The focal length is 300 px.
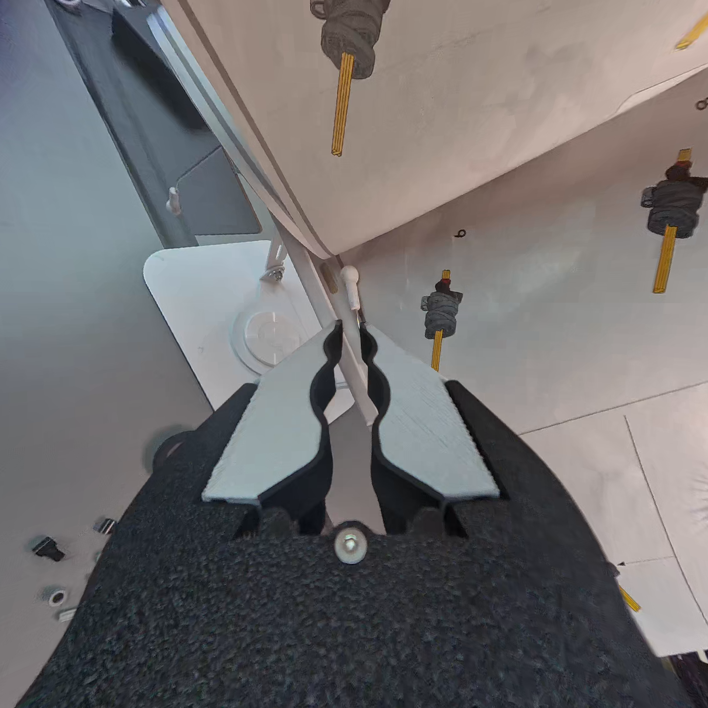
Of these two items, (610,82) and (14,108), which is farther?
(14,108)

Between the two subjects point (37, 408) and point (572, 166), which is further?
point (37, 408)

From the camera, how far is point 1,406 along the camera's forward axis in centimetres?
18.6

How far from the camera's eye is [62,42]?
273mm

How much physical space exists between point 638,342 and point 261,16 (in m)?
0.181

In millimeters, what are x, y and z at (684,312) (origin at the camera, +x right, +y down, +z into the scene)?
(138, -17, 124)

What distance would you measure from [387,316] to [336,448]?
0.223 meters

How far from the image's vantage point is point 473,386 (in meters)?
0.153

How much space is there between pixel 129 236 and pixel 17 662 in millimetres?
290

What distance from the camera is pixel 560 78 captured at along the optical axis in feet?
0.331

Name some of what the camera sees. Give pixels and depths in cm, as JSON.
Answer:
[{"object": "open booklet pages", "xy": [536, 306], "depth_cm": 14.0}, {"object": "white knob-ended peg", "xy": [350, 281], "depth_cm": 16.0}, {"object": "white stand", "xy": [199, 291], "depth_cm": 28.5}]

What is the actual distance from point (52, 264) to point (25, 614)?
0.225 metres

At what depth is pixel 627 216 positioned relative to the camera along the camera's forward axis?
0.125 meters

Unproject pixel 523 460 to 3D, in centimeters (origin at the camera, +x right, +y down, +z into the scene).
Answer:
(4.1, 2.5, 7.1)

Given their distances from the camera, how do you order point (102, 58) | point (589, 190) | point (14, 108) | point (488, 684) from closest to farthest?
point (488, 684) < point (589, 190) < point (14, 108) < point (102, 58)

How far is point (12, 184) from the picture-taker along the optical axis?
22.0 centimetres

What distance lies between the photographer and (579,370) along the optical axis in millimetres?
138

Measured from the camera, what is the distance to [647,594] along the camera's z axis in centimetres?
14.9
